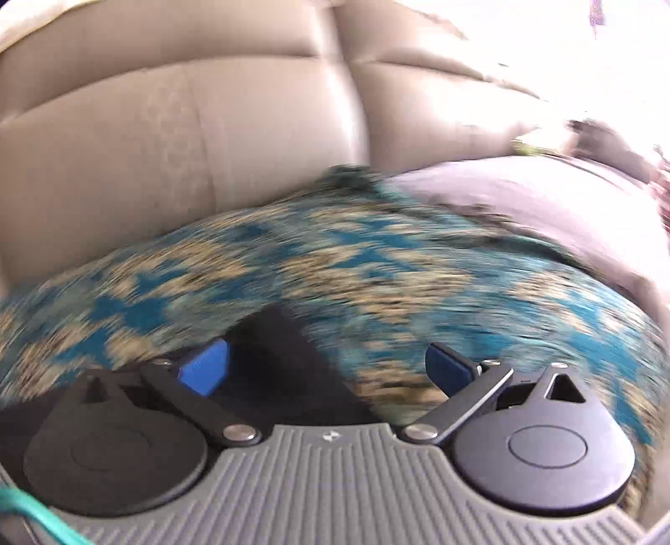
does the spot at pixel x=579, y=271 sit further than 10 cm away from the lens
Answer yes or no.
yes
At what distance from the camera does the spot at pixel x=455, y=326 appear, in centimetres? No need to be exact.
18 cm
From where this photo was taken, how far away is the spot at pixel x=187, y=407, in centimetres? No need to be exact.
6 cm
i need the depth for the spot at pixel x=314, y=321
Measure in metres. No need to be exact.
0.19 m
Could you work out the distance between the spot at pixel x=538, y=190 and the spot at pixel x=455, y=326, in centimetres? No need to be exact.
43 cm
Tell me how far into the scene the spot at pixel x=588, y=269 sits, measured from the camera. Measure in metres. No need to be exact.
0.27 m
